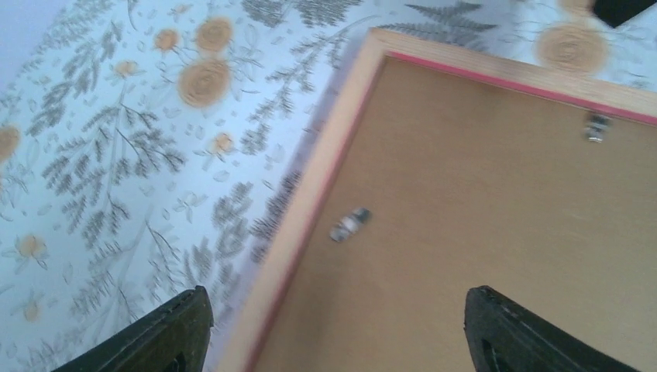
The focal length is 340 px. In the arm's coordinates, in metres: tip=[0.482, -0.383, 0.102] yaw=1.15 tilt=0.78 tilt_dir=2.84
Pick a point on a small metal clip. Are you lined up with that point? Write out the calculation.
Small metal clip: at (598, 120)
Going straight down, the gripper lands at: (355, 305)
Gap right in the image ~ 0.132 m
Gap up in the image ~ 0.090 m
Image right, in the arm's axes = (cos(yaw), sin(yaw)) = (cos(1.15), sin(1.15)) = (0.408, 0.913)
Image up, in the arm's axes = (-sin(yaw), cos(yaw)) = (-0.913, 0.408)
Move = gap right * image right + gap up * image up = 0.132 * (0.408, 0.913) + 0.090 * (-0.913, 0.408) = (-0.028, 0.157) m
Goal = tip + move = (0.482, -0.383) + (-0.028, 0.157) = (0.454, -0.226) m
Length of the move = sqrt((-0.028)**2 + 0.157**2) = 0.159 m
Lined up (within 0.02 m)? 0.159 >= 0.02, so no
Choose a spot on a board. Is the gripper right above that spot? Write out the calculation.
Board: at (512, 205)
Going straight down, the gripper lands at: (355, 305)
Gap right in the image ~ 0.082 m
Gap up in the image ~ 0.047 m
Image right, in the arm's axes = (cos(yaw), sin(yaw)) = (cos(1.15), sin(1.15)) = (0.408, 0.913)
Image up, in the arm's axes = (-sin(yaw), cos(yaw)) = (-0.913, 0.408)
Move = gap right * image right + gap up * image up = 0.082 * (0.408, 0.913) + 0.047 * (-0.913, 0.408) = (-0.009, 0.094) m
Goal = tip + move = (0.482, -0.383) + (-0.009, 0.094) = (0.473, -0.289) m
Length of the move = sqrt((-0.009)**2 + 0.094**2) = 0.094 m
Lined up (within 0.02 m)? 0.094 >= 0.02, so no
